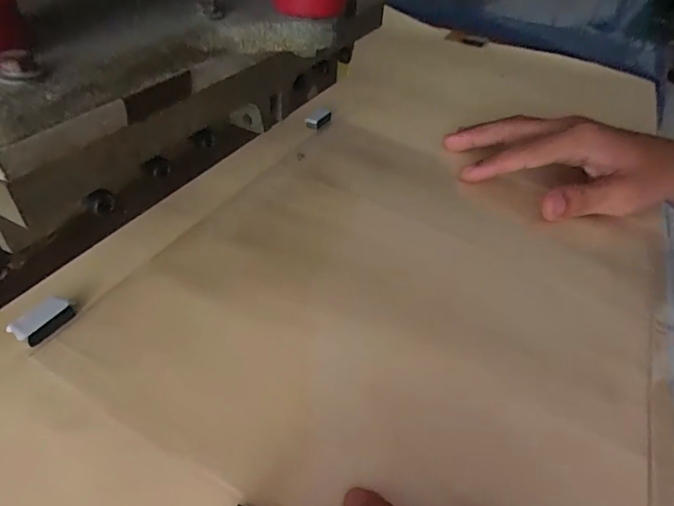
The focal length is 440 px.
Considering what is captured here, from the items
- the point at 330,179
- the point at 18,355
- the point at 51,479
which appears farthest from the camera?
the point at 330,179

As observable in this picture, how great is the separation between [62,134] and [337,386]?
14.4 centimetres

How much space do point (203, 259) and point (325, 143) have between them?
151 mm

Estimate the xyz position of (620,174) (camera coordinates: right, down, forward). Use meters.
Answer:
(0.194, -0.054, 0.309)

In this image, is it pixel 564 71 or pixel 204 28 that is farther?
pixel 564 71

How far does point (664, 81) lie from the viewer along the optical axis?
1.804 ft

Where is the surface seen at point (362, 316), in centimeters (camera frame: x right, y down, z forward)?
(1.3, 3.3, 23.4)

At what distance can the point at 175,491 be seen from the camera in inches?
6.33

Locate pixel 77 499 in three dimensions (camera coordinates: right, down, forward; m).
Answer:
(-0.092, 0.088, 0.156)

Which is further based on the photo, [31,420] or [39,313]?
[39,313]

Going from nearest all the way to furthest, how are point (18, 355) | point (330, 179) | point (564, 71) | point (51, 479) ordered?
point (51, 479) → point (18, 355) → point (330, 179) → point (564, 71)

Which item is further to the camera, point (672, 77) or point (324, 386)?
point (672, 77)

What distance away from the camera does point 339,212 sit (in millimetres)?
295

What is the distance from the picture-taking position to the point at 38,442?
0.17 metres

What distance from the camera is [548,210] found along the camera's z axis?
305 mm

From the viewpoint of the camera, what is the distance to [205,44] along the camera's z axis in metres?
0.17

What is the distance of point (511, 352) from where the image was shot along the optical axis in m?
0.23

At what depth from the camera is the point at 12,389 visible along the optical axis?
18.1 cm

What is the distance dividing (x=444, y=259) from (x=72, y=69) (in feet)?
0.68

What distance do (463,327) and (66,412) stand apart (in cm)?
18.8

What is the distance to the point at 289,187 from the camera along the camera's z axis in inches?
12.11

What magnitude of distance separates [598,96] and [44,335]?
0.61m

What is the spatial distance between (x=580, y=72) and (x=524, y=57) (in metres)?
0.07
